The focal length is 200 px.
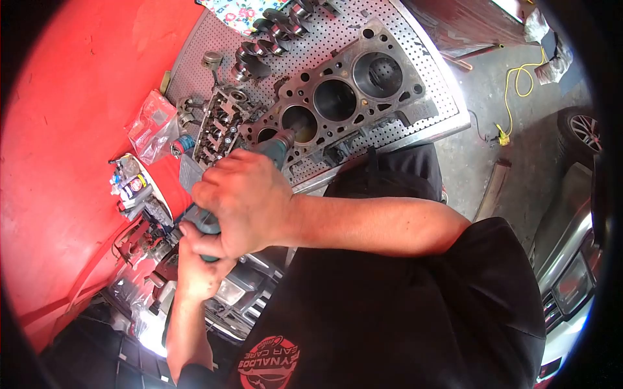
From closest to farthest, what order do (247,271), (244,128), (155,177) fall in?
(244,128), (155,177), (247,271)

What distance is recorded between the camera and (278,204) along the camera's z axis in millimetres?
196

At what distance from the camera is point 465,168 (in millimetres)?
955

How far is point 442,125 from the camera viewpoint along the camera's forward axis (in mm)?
434

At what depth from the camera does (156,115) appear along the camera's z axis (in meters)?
0.706

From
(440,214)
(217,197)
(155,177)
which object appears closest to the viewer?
(217,197)

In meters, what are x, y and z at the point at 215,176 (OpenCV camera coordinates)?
(-0.084, -0.024, 0.175)

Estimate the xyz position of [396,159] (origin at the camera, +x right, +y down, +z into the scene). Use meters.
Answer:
(0.232, -0.106, 0.460)

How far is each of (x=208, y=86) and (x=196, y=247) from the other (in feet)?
2.413

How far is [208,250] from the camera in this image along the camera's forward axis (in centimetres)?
16.8

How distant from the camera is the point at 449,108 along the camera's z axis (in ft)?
1.238

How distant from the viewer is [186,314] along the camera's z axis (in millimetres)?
206

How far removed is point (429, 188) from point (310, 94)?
1.057 ft

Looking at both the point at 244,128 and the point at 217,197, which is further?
the point at 244,128

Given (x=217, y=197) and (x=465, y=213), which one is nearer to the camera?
(x=217, y=197)

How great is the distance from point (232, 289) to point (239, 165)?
1675mm

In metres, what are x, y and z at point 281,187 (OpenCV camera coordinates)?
(-0.024, -0.014, 0.205)

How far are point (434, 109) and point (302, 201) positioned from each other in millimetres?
229

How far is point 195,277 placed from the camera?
0.204 m

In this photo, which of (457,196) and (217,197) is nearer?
(217,197)

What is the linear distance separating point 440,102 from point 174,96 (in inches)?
41.13

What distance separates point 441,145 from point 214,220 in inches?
49.17

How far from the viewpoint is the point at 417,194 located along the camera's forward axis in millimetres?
345
